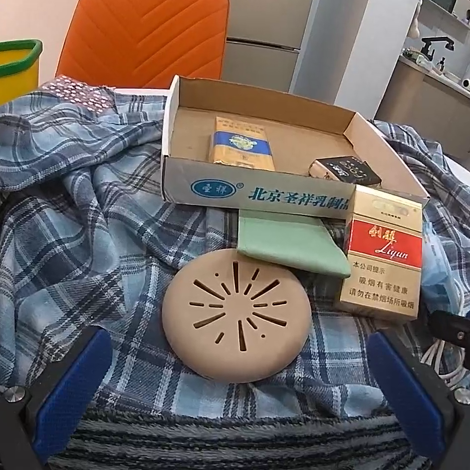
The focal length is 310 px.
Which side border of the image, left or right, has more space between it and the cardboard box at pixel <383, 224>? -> left
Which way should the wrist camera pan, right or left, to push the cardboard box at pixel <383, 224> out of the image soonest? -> left
